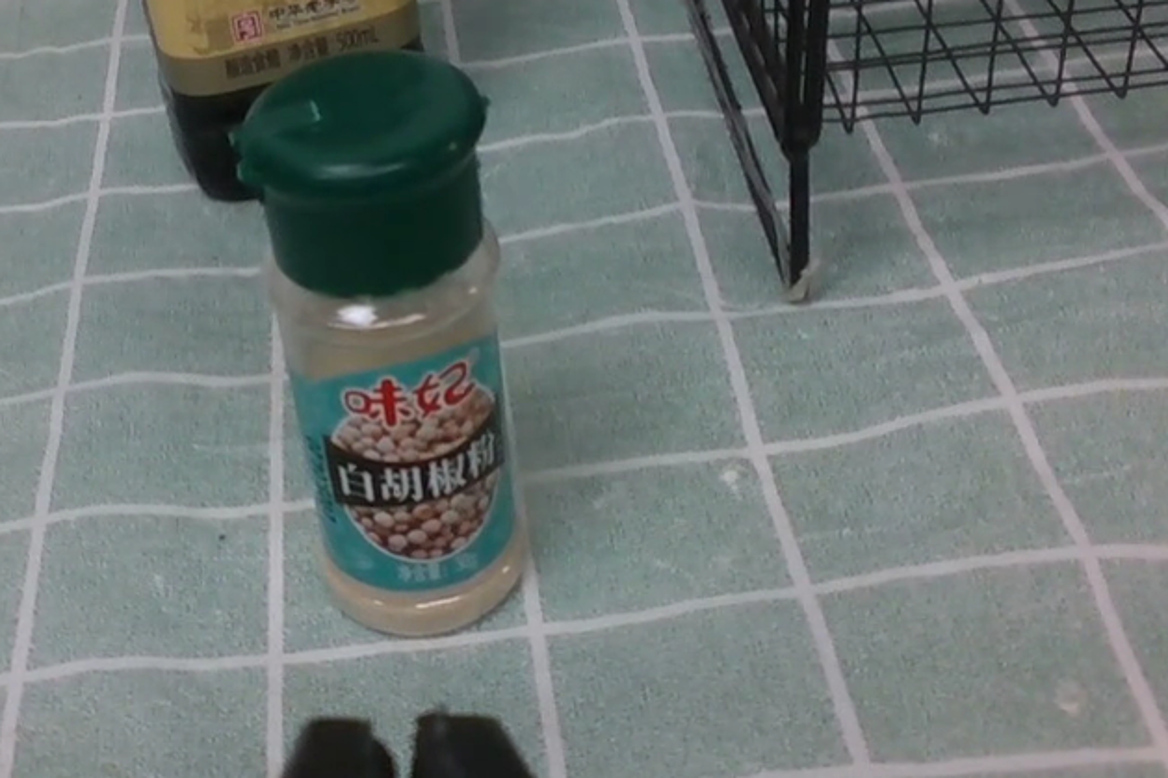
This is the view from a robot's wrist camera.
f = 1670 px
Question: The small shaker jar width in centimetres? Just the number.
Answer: 3.5

